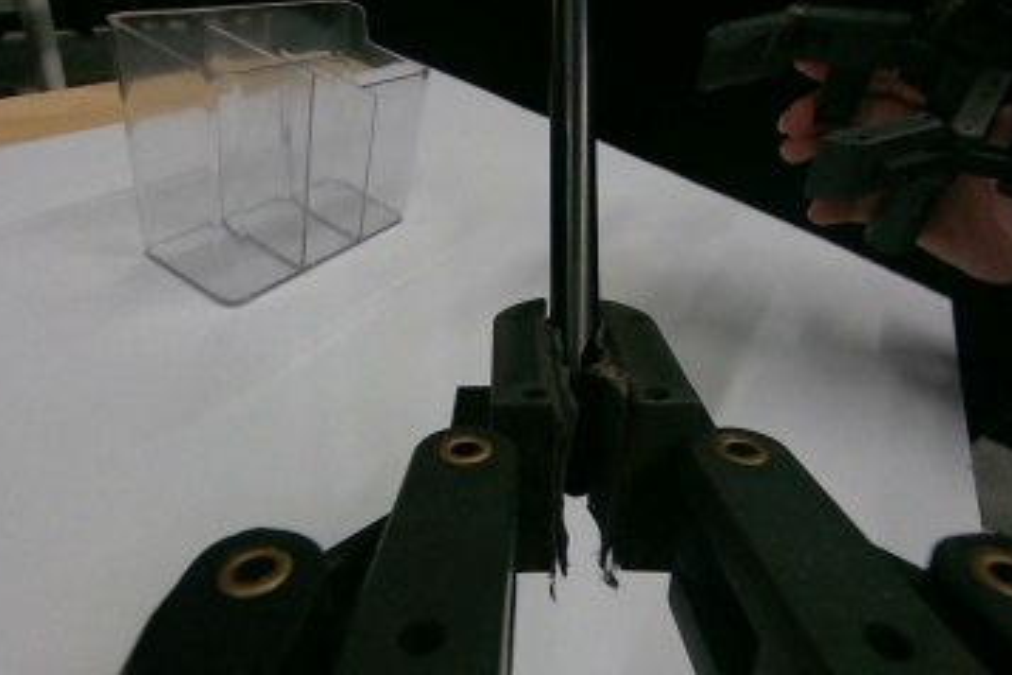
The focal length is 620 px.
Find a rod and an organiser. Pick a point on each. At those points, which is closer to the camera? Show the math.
Rod: at (571, 163), depth ≈ 10.1 cm
Organiser: at (265, 151), depth ≈ 23.9 cm
Compare the depths: 10.1 < 23.9
Closer: rod
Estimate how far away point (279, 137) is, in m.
0.242
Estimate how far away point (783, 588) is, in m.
0.053
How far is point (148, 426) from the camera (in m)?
0.212
